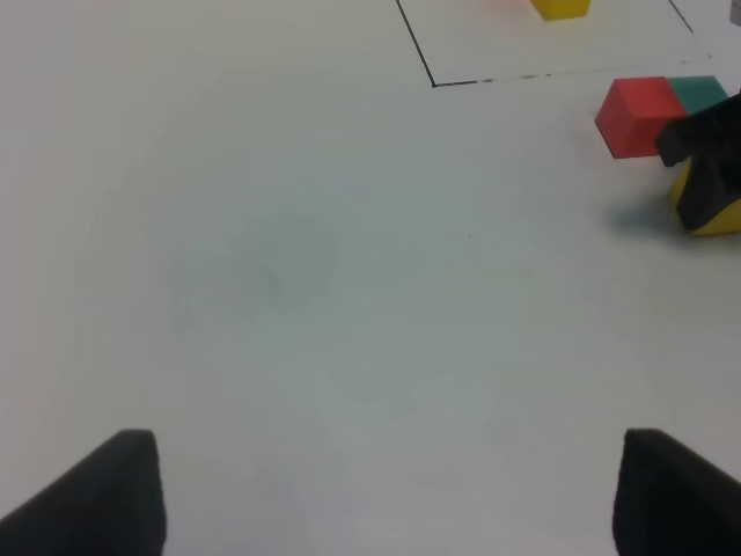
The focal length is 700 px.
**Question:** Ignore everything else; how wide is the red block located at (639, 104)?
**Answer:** 5.9 centimeters.

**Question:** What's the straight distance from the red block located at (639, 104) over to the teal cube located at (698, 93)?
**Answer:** 4.4 centimeters.

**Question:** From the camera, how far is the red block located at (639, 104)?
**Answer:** 45.9 centimeters.

